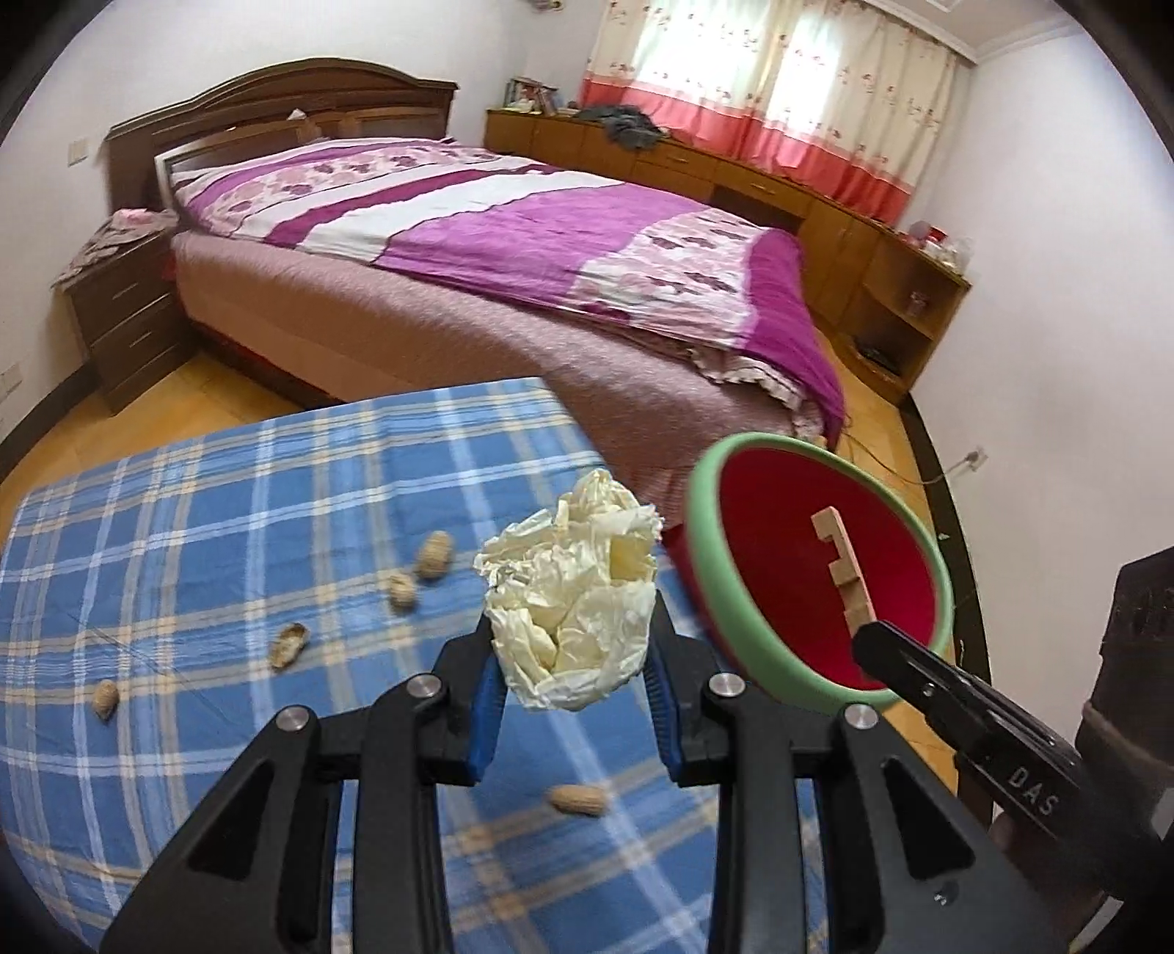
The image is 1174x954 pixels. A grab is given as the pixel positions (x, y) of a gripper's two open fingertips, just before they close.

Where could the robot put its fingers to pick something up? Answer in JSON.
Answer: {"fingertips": [[410, 543], [462, 576]]}

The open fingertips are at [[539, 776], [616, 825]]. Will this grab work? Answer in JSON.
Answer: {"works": false, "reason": "slips"}

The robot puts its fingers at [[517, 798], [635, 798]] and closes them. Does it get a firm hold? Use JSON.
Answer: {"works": true}

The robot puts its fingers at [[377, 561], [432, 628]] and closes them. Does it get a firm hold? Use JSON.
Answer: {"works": true}

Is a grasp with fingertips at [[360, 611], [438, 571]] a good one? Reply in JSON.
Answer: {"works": false, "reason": "blocked"}

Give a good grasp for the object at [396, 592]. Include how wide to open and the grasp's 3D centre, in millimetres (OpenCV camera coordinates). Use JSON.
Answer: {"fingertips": [[373, 589], [433, 598]], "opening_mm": 36, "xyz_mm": [-102, 62, 238]}

